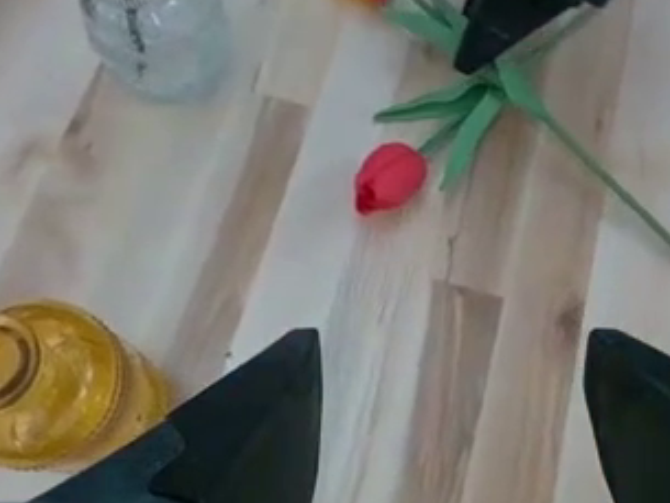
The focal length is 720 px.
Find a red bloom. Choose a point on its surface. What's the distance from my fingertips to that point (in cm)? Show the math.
Where the fingertips would meet: at (455, 366), depth: about 11.0 cm
Red bloom: at (389, 181), depth: about 36.9 cm
Forward = object depth - fingertip depth = 36.9 - 11.0 = 25.9 cm
Right of the fingertips: about -1.0 cm
Down from the fingertips: about -5.1 cm
Straight-line distance = sqrt(forward^2 + right^2 + down^2) = sqrt(25.9^2 + (-1.0)^2 + (-5.1)^2) = 26.4 cm
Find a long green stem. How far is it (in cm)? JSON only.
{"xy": [589, 161], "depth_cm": 41.8}
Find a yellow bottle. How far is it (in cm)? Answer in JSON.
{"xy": [53, 392], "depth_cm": 25.4}
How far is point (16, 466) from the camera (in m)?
0.262
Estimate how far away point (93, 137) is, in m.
0.409
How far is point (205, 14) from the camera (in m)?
0.375
